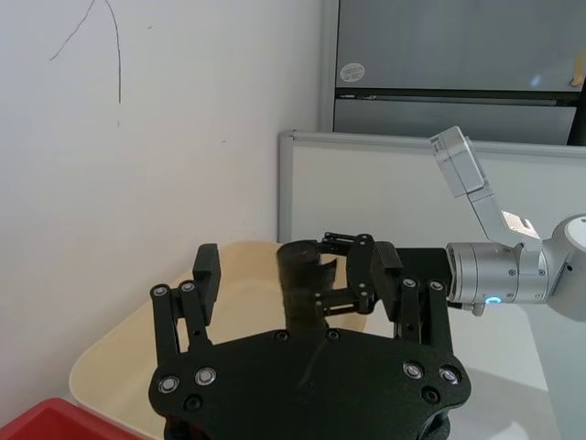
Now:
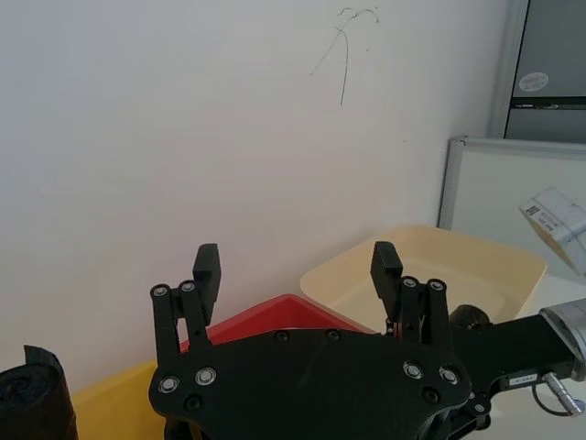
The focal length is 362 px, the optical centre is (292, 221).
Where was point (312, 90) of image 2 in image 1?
[60, 81]
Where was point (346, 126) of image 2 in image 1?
[135, 131]
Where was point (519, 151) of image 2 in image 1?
[346, 145]
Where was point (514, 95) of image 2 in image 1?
[337, 85]
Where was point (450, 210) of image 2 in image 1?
[288, 209]
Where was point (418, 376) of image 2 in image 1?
on the gripper
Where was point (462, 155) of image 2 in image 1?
[293, 151]
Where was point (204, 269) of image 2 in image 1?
on the gripper
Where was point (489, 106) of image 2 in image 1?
[316, 97]
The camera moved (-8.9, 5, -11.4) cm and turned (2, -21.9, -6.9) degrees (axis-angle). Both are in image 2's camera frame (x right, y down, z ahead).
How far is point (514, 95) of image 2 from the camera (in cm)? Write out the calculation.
Match in image 1: (337, 85)
Lens distortion: small
Corrected for the turn = (337, 85) rotated by (-2, 21.9, 6.9) degrees = (509, 97)
Parallax in x = 509 − 514 = -5 px, too small to triangulate
Estimated depth ≈ 100.5 cm
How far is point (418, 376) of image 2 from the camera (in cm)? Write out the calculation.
Match in image 1: it moves with the camera, so can't triangulate
Estimated depth ≈ 10.5 cm
